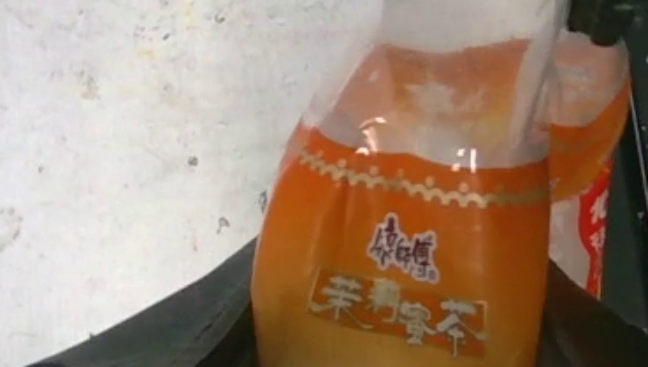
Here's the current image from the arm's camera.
[request] Does the camera see the spot at pixel (636, 239) from a shorter distance than the spot at pixel (143, 339)? Write 1 for yes and 0 for no.
[reply] 0
[request] Judging by depth only, is the spot at pixel (480, 273) nearer to the viewer than the spot at pixel (199, 208)? Write 1 for yes and 0 for no.
[reply] 1
[request] Depth of the spot at pixel (529, 195) from the viewer?
[reply] Its depth is about 9.5 cm.
[request] What is the true 3D distance from the spot at pixel (199, 208) to the spot at pixel (373, 229)?
[reply] Roughly 31.1 cm.
